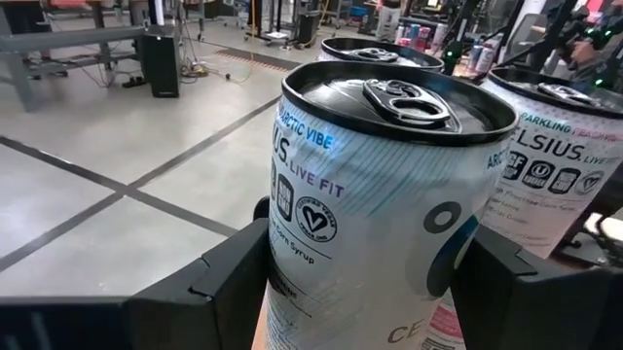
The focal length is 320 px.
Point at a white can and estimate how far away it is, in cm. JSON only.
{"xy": [379, 214], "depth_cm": 6.7}
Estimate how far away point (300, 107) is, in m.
0.07
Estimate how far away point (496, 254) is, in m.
0.07
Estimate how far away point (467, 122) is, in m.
0.08
